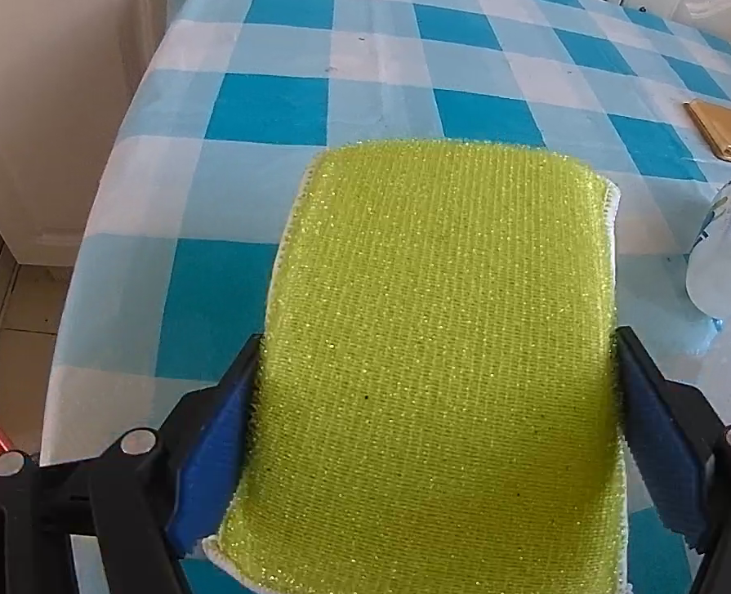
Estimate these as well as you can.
how far between the spot at (447, 45) and the spot at (618, 561)
I need it in inches. No need to be exact. Say it as you would aloud.
Twelve inches.
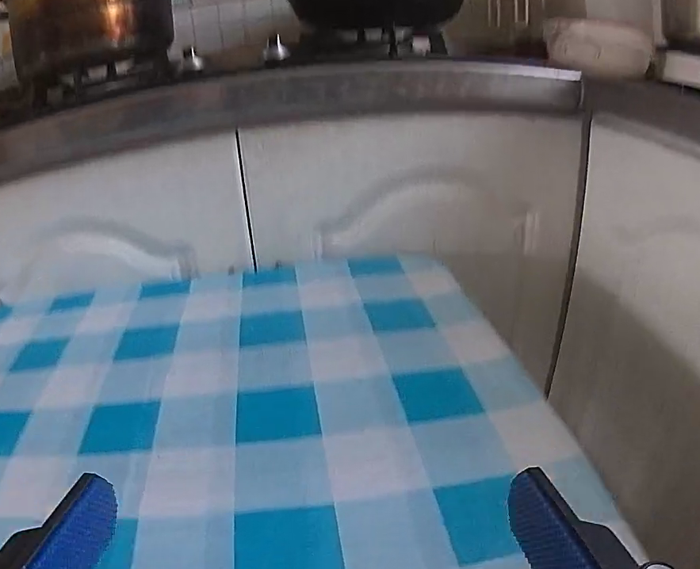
how far between the spot at (639, 250) and the spot at (520, 409)
I need it in inches. No need to be exact. Say it as you would aloud.
Twelve inches.
